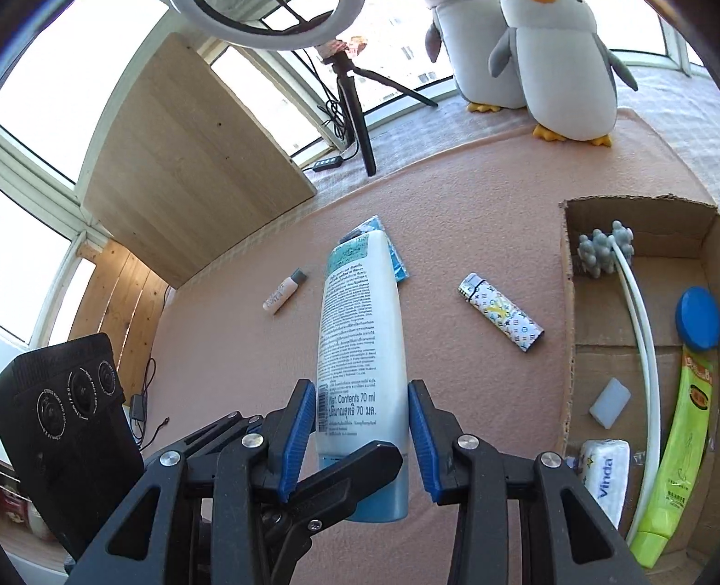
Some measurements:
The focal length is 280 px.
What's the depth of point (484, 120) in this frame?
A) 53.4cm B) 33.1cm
B
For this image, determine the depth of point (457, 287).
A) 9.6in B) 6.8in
A
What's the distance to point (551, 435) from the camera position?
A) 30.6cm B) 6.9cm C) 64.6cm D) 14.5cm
D
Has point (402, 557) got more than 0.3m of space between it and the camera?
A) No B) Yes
A
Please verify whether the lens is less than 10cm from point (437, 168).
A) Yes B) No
B
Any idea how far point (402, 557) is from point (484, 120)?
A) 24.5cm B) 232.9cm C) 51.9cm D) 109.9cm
C
